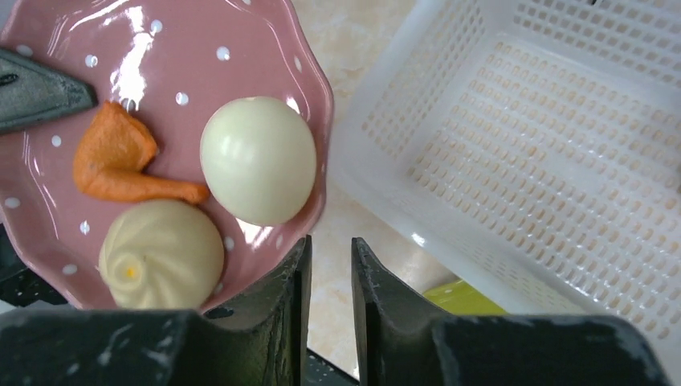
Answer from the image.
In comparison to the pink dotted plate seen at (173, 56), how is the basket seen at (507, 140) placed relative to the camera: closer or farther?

farther

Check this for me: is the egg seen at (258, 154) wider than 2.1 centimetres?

yes

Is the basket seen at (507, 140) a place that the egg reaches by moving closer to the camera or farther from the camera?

farther

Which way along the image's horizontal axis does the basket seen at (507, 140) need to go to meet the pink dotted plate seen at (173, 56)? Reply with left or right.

left

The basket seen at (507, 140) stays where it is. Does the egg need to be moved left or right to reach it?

right

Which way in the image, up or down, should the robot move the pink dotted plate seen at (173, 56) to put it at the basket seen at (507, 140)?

down

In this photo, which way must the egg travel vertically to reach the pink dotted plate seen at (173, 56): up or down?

up

